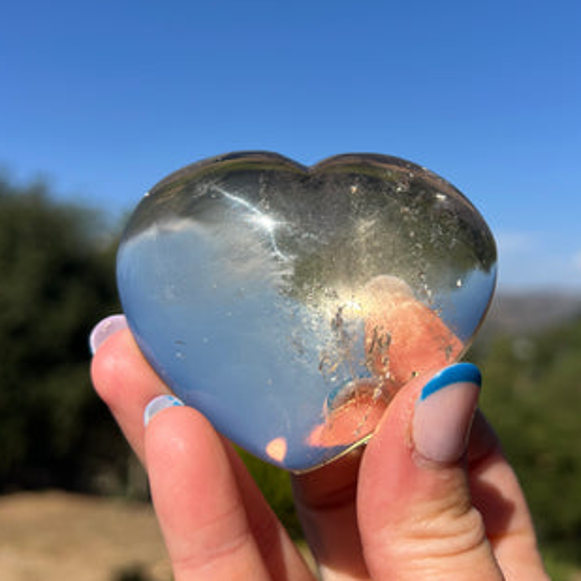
distant one of the heart-shaped crystal located at (303, 292), point (514, 544) = Point (514, 544).
point (448, 392) depth from viewpoint = 15 cm.
point (258, 431) depth = 17 cm.
depth reading for point (187, 380) = 18 cm.
dist the heart-shaped crystal located at (303, 292) to point (448, 392) = 3 cm.
straight-line distance point (187, 380) to point (514, 544) = 8 cm.
